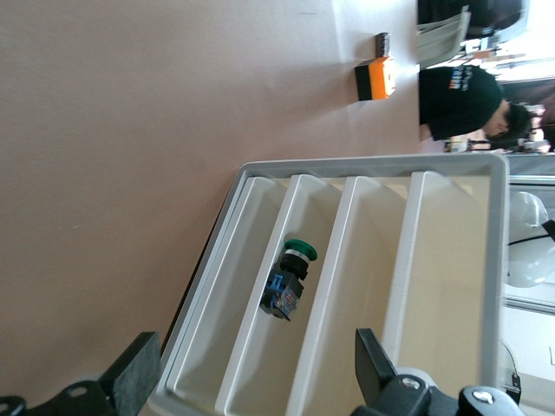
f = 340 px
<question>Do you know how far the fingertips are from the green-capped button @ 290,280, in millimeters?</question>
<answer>167</answer>
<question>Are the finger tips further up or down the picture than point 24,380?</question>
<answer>up</answer>
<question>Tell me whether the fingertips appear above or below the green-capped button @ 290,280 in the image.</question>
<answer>below</answer>
